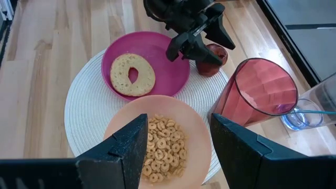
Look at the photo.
what depth is the bagel at (132, 74) at
Answer in cm. Roughly is fine.

38 centimeters

Do I correct left or right to get aligned with the bagel at (132, 74)?

Left

